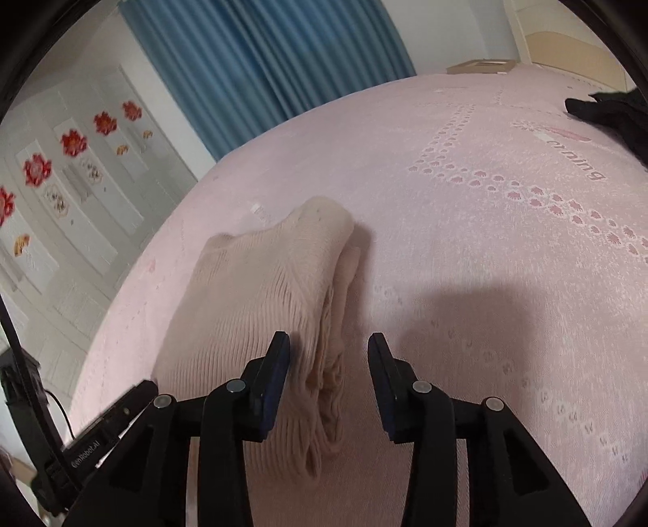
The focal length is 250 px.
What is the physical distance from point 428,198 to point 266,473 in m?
0.293

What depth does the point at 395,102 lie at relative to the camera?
65.1 centimetres

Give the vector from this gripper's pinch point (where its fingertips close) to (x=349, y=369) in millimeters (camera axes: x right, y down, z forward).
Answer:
(14, 30, 41)

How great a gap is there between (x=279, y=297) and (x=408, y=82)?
4.160 ft

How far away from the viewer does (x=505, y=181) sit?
22.6cm

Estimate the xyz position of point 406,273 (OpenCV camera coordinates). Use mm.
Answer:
(67, -3, 209)

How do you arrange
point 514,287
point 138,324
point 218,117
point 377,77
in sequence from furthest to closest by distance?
point 218,117 > point 377,77 > point 138,324 > point 514,287

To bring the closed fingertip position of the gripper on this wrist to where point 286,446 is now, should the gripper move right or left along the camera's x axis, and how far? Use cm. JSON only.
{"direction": "left", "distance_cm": 2.2}

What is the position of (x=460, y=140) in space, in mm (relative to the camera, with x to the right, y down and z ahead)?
(218, -224, 327)

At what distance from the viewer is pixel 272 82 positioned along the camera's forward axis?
4.866 ft

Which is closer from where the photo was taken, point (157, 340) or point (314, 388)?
point (314, 388)

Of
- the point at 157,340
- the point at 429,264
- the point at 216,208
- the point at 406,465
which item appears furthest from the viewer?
the point at 216,208

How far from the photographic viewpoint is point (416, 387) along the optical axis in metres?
0.075

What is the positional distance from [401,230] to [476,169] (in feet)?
0.486

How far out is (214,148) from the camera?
1.904 m

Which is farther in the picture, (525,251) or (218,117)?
(218,117)

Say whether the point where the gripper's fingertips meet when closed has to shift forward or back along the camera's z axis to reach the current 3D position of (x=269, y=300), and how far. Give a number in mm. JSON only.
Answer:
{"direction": "forward", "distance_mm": 38}

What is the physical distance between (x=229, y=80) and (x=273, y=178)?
1770mm

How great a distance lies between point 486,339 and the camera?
140mm

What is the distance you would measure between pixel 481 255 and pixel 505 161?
0.185m

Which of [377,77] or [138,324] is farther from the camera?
[377,77]

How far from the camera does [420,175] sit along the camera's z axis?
0.987 feet

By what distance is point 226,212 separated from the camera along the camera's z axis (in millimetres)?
537

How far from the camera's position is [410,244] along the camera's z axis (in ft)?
0.752

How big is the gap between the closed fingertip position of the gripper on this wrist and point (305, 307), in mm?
31

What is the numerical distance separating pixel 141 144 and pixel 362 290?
243.5 centimetres

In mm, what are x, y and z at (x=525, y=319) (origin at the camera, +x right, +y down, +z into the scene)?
(136, 30, 133)
